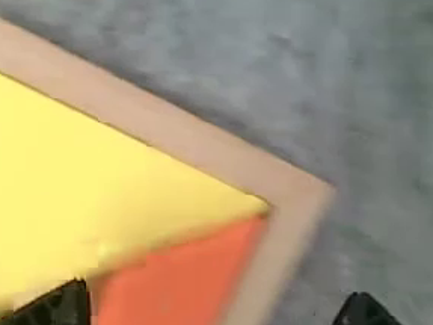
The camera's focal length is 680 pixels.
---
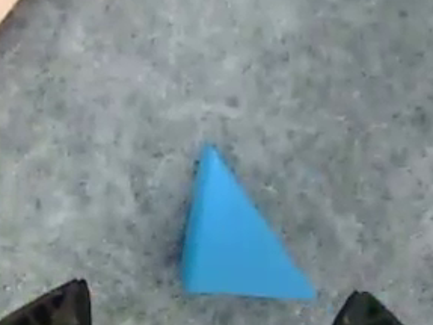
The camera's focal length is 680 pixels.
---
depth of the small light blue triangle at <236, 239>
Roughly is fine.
About 16 centimetres.
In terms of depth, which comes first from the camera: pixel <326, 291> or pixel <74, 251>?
Pixel <74, 251>.
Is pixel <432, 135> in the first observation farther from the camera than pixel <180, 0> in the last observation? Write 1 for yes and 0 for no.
1
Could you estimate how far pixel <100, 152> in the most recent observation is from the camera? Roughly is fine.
About 15 centimetres.
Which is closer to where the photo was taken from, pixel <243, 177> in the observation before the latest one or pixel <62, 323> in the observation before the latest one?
Pixel <62, 323> in the observation before the latest one.
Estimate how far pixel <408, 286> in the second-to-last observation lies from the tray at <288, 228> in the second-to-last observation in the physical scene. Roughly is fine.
About 4 centimetres.
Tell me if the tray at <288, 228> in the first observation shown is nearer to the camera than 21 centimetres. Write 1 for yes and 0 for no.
1
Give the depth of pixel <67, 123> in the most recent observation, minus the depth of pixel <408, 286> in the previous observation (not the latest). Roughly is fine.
-3 centimetres.
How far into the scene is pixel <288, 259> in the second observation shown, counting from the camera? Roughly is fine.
About 17 centimetres.
